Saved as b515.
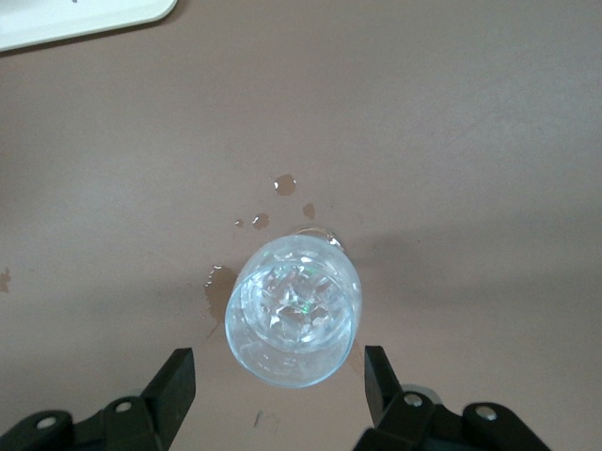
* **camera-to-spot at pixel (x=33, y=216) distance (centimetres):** 39.7
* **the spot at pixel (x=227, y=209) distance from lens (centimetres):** 37.6
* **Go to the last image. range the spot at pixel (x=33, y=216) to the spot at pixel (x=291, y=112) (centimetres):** 30.5
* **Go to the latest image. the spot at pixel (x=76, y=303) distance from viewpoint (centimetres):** 40.0
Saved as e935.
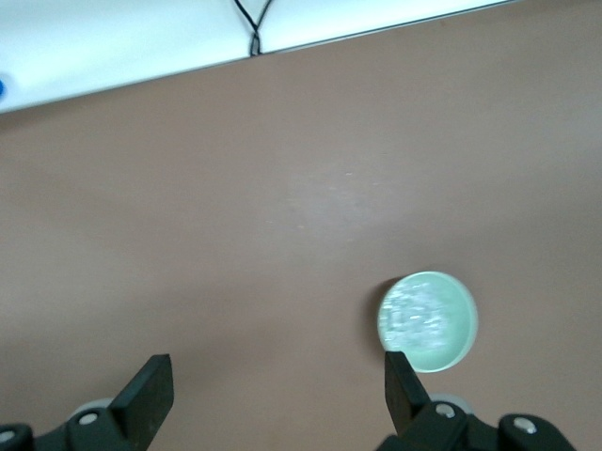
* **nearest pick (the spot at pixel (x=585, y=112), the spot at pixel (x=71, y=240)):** spot at pixel (x=71, y=240)
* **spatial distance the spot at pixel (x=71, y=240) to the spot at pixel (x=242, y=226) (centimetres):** 23.0
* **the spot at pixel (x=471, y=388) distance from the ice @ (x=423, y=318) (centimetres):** 14.4
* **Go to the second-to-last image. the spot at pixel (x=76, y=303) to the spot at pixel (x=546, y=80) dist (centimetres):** 53.3
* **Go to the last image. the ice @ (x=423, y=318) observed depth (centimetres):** 51.5
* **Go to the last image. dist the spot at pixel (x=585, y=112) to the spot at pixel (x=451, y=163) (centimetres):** 25.4
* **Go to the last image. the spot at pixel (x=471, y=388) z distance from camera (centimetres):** 54.4
